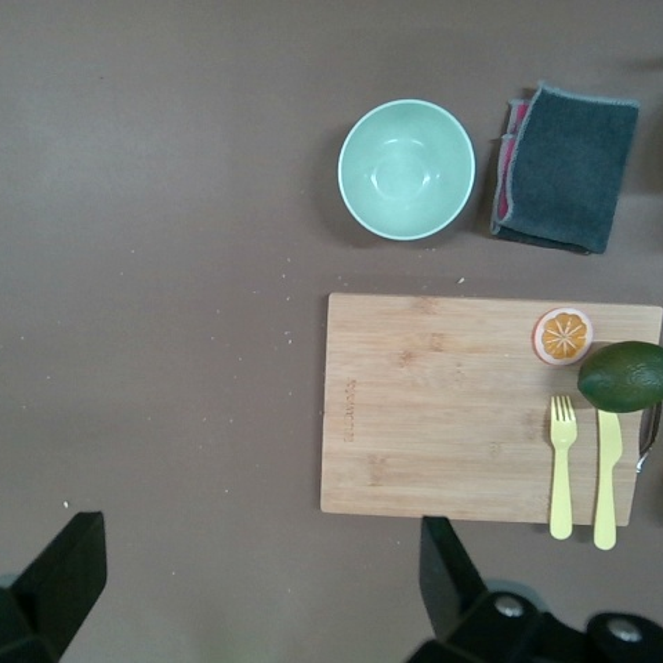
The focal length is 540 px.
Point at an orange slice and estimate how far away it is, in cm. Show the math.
Location: (565, 332)
Edge pixels: (533, 336), (593, 336)
Span in the image = 593 - 533 = 60 px
True span ≈ 5.8 cm
Depth = focal length × true span / span in the image = 540 × 5.8 / 60 = 52.2 cm
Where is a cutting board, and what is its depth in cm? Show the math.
Location: (439, 387)
Edge pixels: (485, 520), (495, 299)
Span in the image = √((495 - 485)² + (520 - 299)²) = 221 px
True span ≈ 23.7 cm
Depth = focal length × true span / span in the image = 540 × 23.7 / 221 = 57.9 cm
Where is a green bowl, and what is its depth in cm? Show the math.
Location: (405, 171)
Edge pixels: (406, 100), (406, 239)
Span in the image = 239 - 100 = 139 px
True span ≈ 12.0 cm
Depth = focal length × true span / span in the image = 540 × 12.0 / 139 = 46.6 cm
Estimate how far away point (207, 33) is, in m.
0.508
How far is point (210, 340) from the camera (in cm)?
56.4
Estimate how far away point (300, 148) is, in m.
0.523
